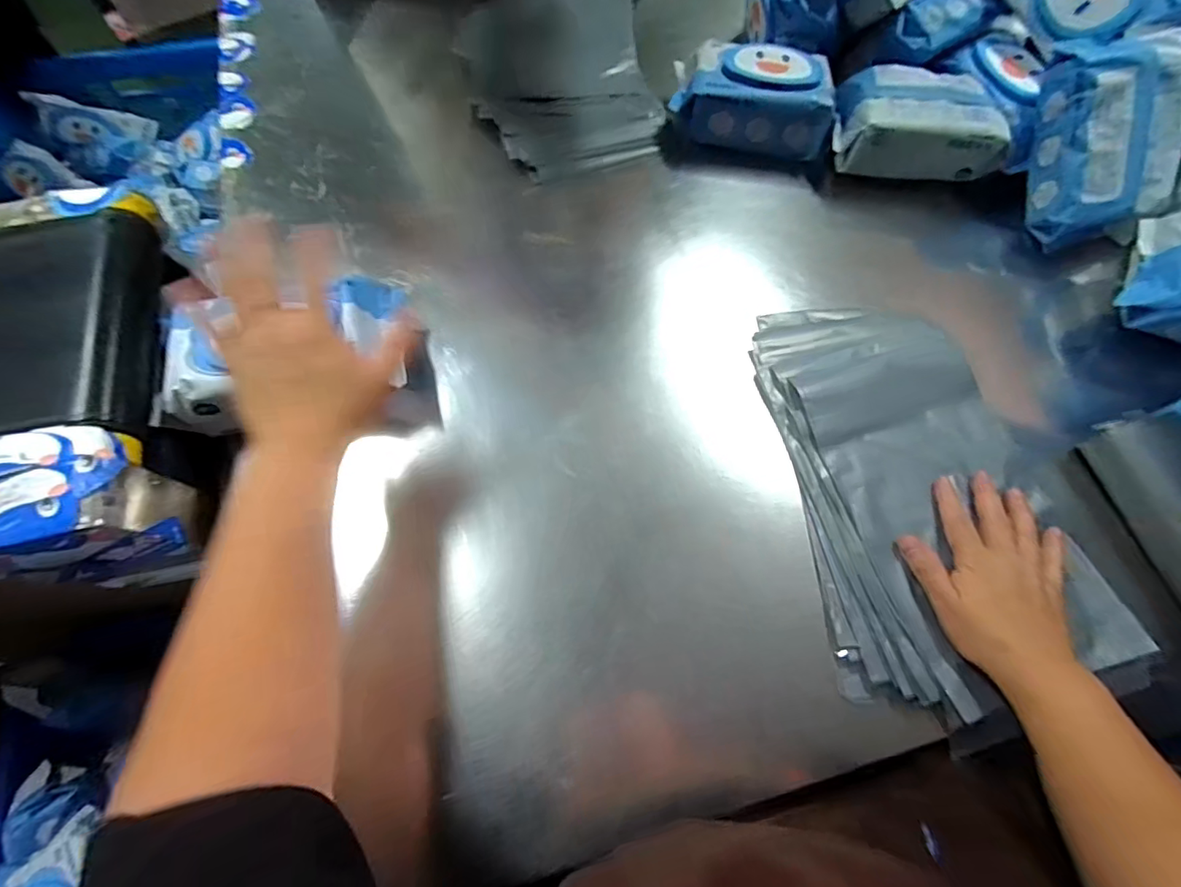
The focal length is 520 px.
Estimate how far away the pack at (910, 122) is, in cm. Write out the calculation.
Edge pixels: (835, 121), (1011, 133)
True span ≈ 20.0 cm
Span in pixels = √((1011 − 835)² + (133 − 121)²) = 176 px
Distance = focal length × true span / span in pixels = 520 × 20.0 / 176 = 59.1 cm
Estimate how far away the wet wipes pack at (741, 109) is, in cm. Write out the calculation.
Edge pixels: (667, 105), (835, 105)
True span ≈ 19.8 cm
Span in pixels = 835 − 667 = 168 px
Distance = focal length × true span / span in pixels = 520 × 19.8 / 168 = 61.3 cm
